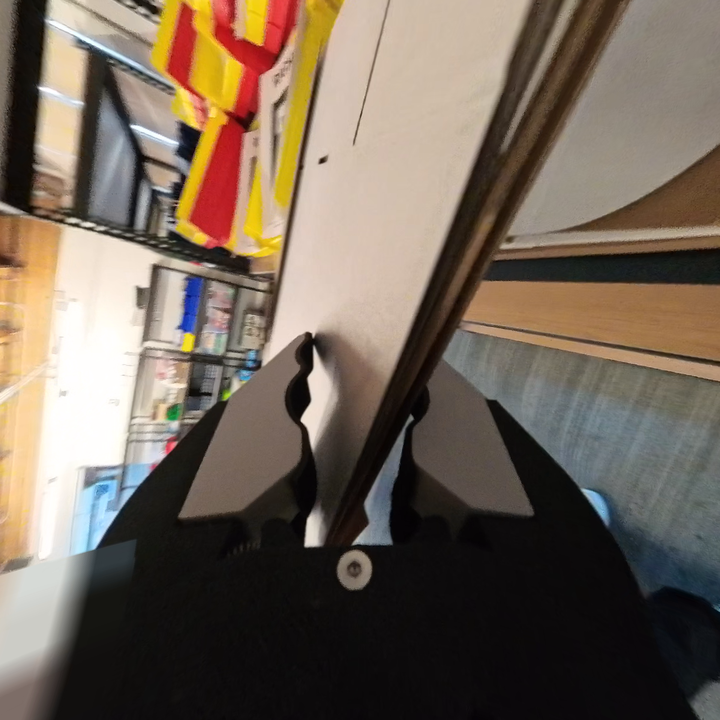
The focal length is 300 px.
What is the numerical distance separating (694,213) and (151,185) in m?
3.85

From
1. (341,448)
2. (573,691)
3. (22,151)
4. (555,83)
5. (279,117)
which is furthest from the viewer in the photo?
(22,151)

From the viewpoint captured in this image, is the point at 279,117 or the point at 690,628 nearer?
the point at 279,117

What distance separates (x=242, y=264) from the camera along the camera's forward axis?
102.8cm

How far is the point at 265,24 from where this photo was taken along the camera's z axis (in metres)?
0.47

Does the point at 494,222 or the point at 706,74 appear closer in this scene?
the point at 494,222

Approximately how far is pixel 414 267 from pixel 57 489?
6438 mm

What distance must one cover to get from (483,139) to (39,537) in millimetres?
6745

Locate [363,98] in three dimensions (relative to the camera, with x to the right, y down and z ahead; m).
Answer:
(0.002, -0.116, 0.134)

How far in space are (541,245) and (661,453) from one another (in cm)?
122.2

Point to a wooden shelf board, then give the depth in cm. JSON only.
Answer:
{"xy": [584, 300], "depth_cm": 63.3}

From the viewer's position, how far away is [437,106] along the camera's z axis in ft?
0.26

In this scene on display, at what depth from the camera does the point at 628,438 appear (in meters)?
1.05

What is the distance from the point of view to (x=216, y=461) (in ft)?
0.24

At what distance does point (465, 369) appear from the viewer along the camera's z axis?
5.473ft

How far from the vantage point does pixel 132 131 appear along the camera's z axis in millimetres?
1742

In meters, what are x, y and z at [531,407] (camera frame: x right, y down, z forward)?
(0.763, 0.211, 1.343)

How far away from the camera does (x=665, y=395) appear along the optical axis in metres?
0.99
